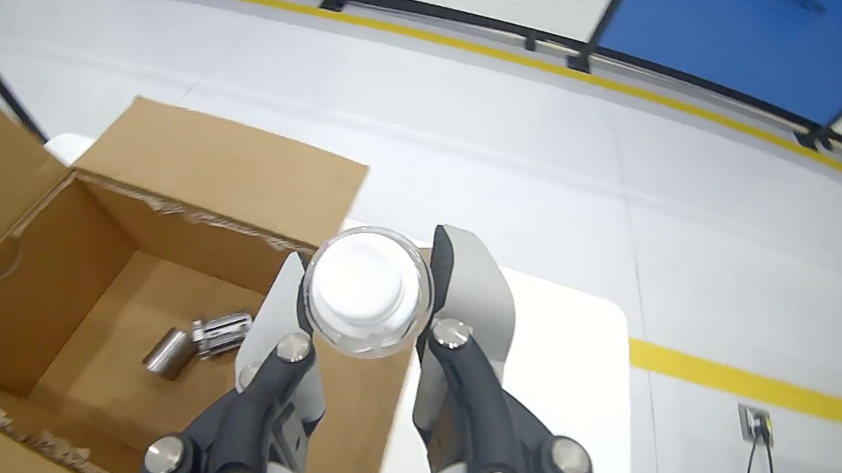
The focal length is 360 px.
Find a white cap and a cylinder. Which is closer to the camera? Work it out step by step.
White cap: at (365, 293), depth ~ 10.2 cm
Cylinder: at (165, 353), depth ~ 40.1 cm
Compare the depths: 10.2 < 40.1
Answer: white cap
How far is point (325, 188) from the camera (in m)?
0.380
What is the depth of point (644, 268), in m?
1.312
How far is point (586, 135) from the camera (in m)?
1.694
